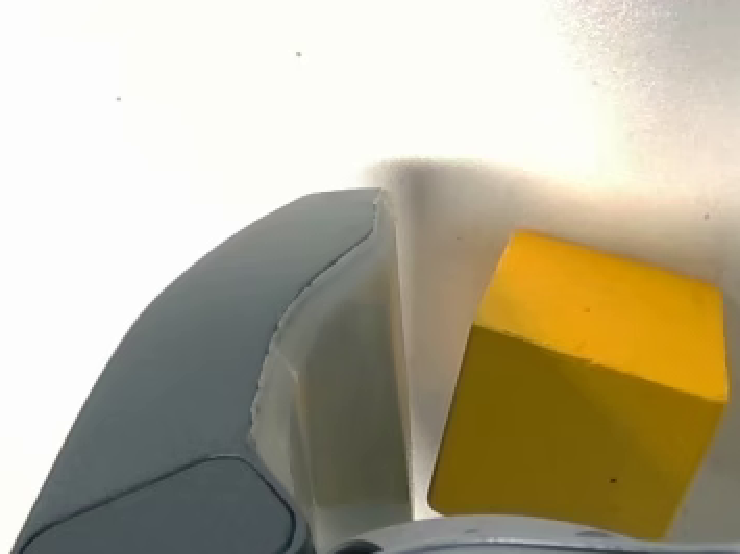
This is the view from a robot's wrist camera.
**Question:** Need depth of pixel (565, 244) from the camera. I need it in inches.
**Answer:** 6.1 inches

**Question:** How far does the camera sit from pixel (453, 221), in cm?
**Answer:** 16.4 centimeters

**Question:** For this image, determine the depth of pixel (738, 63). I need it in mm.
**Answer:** 134 millimeters

